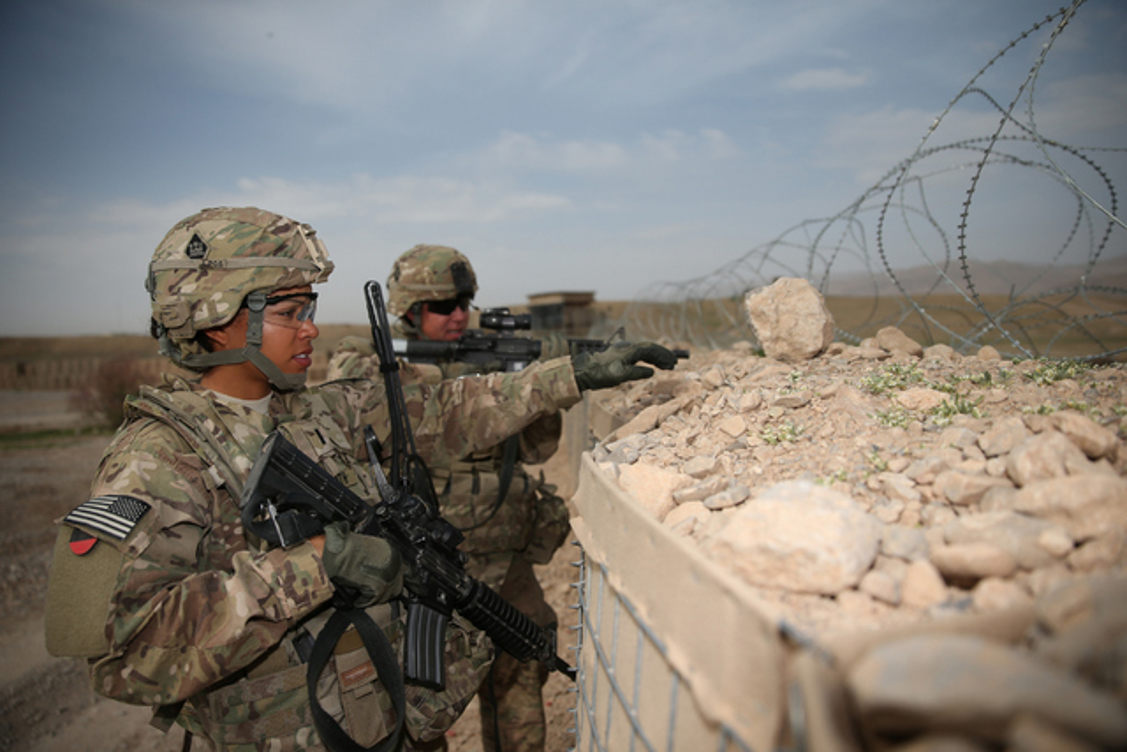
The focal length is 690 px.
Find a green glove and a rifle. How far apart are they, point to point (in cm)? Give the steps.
Green glove: at (620, 363), depth ≈ 128.3 cm
Rifle: at (400, 522), depth ≈ 104.4 cm
Difference in the image plane ≈ 42.8 cm
Depth difference = 128.3 - 104.4 = 23.9 cm
Straight-line distance = √(difference in the image plane² + depth difference²) = √(42.8² + 23.9²) = 49.0 cm
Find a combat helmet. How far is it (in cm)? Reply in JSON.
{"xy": [229, 282], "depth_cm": 102.7}
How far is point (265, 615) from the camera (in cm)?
86.7
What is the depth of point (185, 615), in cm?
83.3
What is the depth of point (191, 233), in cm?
104.8
